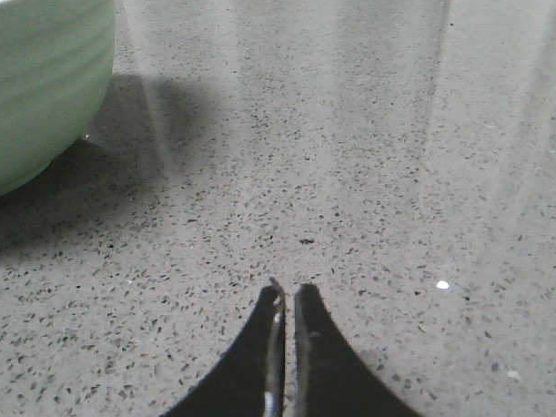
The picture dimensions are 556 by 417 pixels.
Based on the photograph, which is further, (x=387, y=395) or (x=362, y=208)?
(x=362, y=208)

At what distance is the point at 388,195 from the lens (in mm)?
216

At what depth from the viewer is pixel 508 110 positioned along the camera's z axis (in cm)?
27.7

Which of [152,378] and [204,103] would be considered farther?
[204,103]

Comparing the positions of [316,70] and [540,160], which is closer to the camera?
[540,160]

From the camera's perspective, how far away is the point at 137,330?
162 mm

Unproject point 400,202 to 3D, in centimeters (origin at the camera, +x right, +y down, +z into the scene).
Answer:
(5.9, -0.3, 21.2)

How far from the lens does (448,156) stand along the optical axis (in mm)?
240

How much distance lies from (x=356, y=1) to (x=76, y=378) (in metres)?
0.47

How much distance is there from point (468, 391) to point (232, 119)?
204 mm

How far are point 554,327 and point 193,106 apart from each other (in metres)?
0.24

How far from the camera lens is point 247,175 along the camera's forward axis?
0.23 meters

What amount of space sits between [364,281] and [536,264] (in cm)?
6.9

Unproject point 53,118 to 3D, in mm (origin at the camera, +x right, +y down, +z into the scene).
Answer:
(-95, -38, 191)

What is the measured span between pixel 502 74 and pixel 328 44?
0.14 m

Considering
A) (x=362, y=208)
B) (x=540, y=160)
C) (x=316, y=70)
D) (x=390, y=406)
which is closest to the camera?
(x=390, y=406)

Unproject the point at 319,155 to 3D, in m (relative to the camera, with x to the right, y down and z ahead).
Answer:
(0.023, -0.030, 0.247)

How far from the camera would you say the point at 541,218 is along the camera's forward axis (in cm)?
19.8

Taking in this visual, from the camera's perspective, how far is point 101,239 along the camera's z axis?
20.1 centimetres

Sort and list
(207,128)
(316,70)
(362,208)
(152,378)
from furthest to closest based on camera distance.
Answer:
1. (316,70)
2. (207,128)
3. (362,208)
4. (152,378)

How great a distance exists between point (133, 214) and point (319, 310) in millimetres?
140

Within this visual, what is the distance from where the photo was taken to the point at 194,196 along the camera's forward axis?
223 mm

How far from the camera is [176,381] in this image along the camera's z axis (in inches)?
5.74
